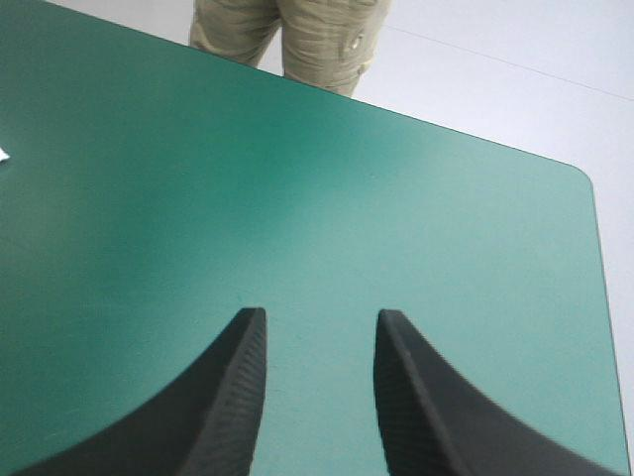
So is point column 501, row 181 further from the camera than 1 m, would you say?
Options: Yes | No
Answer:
No
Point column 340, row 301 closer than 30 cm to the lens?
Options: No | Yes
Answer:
No
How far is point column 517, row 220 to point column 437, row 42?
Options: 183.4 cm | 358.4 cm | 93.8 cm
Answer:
183.4 cm
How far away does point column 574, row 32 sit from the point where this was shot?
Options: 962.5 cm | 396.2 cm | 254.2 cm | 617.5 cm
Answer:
254.2 cm
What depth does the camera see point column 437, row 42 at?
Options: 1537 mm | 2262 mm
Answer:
2262 mm
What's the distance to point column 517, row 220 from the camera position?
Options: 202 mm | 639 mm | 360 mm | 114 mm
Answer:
639 mm
